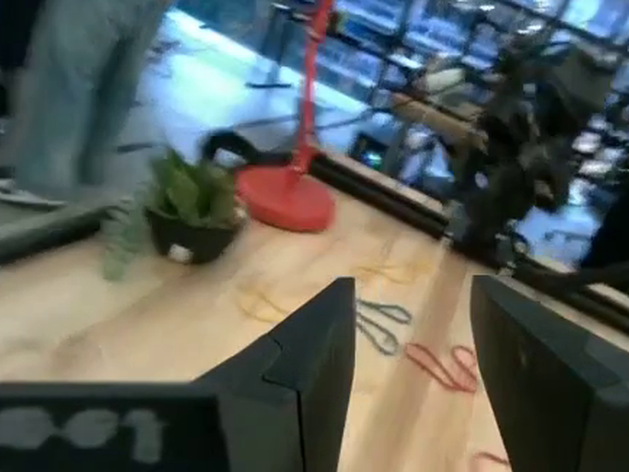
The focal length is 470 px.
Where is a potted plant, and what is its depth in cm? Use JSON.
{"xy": [193, 210], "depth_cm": 43.6}
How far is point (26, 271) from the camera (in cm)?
38.9
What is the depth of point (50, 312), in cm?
36.2
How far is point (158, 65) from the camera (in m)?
4.31
